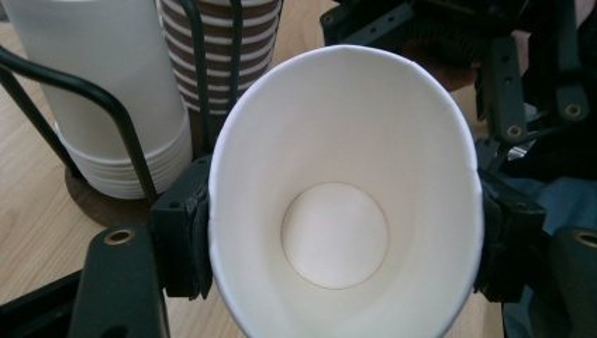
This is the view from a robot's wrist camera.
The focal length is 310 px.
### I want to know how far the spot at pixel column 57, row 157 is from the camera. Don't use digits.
Nine inches.

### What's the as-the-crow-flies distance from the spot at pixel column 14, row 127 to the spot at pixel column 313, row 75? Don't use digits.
Eleven inches.

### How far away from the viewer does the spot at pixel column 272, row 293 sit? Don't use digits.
Three inches.

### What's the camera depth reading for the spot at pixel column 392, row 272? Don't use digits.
Four inches.

